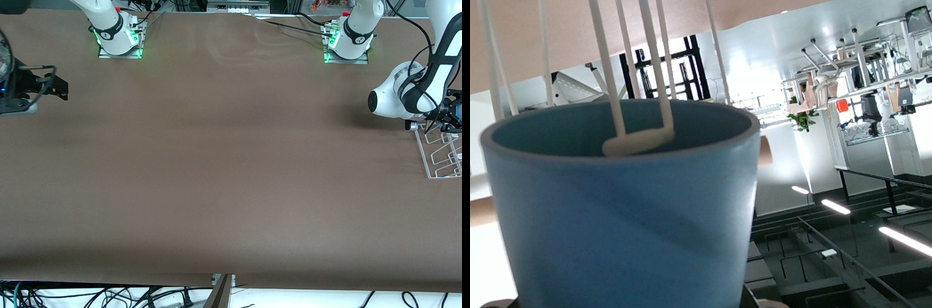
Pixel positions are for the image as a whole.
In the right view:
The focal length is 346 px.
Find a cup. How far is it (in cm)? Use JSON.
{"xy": [622, 228], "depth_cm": 7.5}
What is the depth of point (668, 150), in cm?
12.9
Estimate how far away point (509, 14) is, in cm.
32.1
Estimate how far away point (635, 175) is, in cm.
7.2
